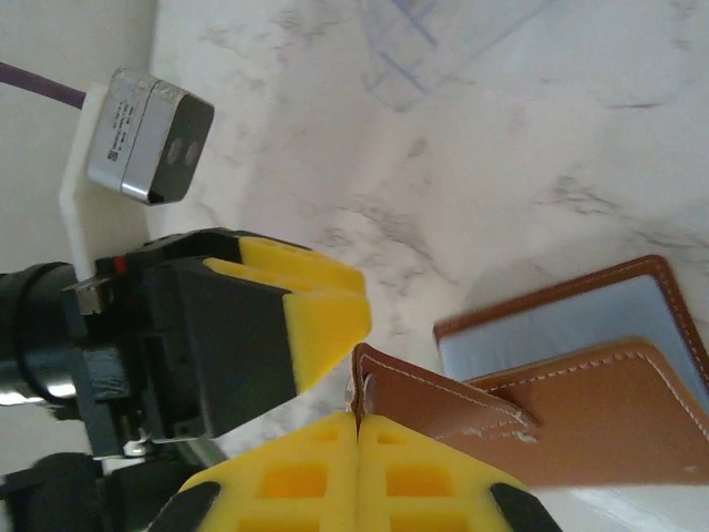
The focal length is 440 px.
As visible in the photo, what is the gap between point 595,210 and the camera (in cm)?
17.4

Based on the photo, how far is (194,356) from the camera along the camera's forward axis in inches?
5.64

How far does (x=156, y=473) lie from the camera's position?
402mm

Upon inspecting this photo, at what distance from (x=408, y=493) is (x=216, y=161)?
0.396 m

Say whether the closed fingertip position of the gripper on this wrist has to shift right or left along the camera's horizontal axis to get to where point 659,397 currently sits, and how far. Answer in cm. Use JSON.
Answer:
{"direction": "right", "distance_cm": 10.4}

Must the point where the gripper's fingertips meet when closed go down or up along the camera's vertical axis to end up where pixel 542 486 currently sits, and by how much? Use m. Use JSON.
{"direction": "down", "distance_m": 0.055}

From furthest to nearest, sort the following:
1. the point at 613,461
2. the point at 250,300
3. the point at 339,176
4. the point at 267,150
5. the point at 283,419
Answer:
the point at 267,150 → the point at 283,419 → the point at 339,176 → the point at 613,461 → the point at 250,300

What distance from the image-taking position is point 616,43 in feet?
0.559

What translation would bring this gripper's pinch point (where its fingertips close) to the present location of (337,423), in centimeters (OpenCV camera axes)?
(-0.4, -0.6, -0.9)

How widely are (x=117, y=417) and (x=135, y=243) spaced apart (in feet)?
0.239

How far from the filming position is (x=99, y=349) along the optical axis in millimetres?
139

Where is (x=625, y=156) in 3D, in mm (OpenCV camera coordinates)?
(105, -44, 167)

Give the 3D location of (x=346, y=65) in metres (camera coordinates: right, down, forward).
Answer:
(-0.005, -0.134, 0.285)

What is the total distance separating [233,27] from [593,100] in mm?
343

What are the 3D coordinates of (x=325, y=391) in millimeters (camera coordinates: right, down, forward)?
(-19, 82, 291)

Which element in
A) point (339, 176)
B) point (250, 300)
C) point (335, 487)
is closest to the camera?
point (335, 487)

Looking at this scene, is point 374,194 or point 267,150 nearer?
point 374,194

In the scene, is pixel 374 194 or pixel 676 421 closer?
pixel 676 421

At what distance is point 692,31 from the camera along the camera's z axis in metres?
0.153

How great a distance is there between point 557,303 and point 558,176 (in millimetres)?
54

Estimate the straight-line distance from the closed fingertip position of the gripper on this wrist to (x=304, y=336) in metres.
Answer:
0.055

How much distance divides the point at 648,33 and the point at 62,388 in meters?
0.260

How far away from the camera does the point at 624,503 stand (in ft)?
0.539

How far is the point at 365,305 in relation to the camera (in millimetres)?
162

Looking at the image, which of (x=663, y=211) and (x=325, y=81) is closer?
(x=663, y=211)

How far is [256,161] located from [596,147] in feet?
0.862

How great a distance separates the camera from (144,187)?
155mm
